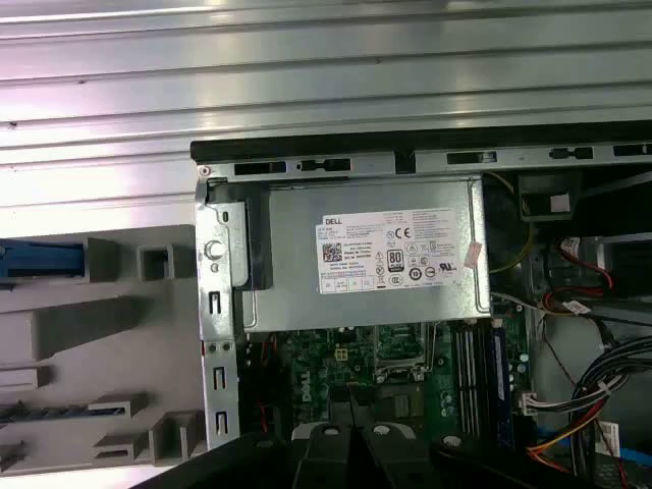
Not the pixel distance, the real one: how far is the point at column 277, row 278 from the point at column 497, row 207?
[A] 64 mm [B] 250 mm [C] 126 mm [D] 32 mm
[B] 250 mm
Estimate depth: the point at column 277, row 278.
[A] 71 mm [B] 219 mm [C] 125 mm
[B] 219 mm
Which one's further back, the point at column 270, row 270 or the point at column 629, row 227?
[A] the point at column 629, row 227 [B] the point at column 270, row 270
[A] the point at column 629, row 227
